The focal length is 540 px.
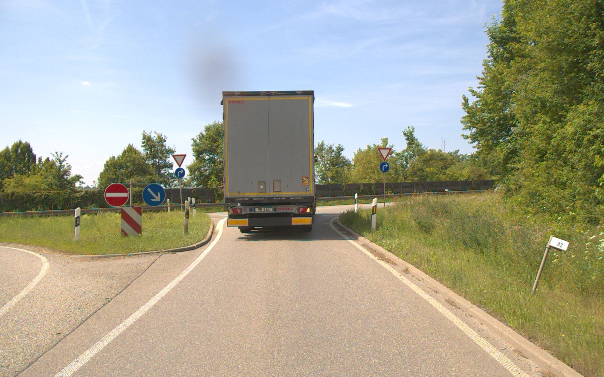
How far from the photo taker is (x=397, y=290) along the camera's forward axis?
765cm

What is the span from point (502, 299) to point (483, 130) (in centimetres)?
2727

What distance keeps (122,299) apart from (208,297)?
44.3 inches

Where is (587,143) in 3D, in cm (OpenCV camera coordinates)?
(668, -101, 1238)

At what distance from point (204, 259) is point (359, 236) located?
5.43 metres

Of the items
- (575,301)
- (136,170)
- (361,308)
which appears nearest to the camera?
(361,308)

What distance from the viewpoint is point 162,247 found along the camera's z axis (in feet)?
40.1

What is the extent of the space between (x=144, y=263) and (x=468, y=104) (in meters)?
25.8

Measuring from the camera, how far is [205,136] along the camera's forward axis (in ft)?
197

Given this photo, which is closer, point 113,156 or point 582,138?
point 582,138

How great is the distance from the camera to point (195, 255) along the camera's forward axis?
38.0 feet

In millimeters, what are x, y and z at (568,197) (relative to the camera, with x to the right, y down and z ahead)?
(7791, 267, 15483)

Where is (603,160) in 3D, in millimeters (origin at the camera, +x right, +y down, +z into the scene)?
(7896, -690, 13867)

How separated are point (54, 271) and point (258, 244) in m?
5.56

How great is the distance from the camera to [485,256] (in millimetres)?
11045

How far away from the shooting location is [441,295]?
23.8ft

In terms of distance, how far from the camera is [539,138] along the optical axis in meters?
17.9

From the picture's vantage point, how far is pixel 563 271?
8.99 meters

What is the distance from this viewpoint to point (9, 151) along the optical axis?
2492 inches

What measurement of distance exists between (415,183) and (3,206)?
1604 inches

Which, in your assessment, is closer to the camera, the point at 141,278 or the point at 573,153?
the point at 141,278

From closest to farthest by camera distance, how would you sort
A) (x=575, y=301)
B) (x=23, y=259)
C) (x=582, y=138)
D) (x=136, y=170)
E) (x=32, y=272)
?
1. (x=575, y=301)
2. (x=32, y=272)
3. (x=23, y=259)
4. (x=582, y=138)
5. (x=136, y=170)

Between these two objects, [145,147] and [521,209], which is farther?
[145,147]
